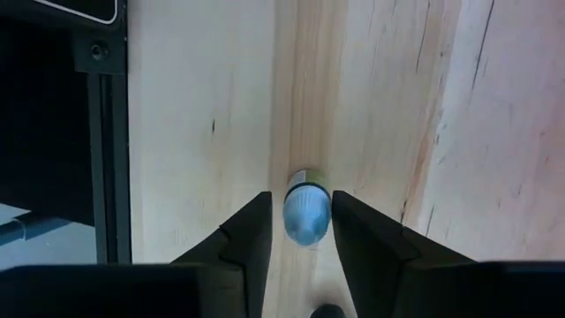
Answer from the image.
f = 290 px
Please tell me the depth of the small upright bottle as seen from the camera.
(A) 370 millimetres (B) 153 millimetres (C) 238 millimetres (D) 98 millimetres
D

Estimate the small upright bottle's real width, not how big it looks in the image. Use millimeters. Roughly is fine.
17 millimetres

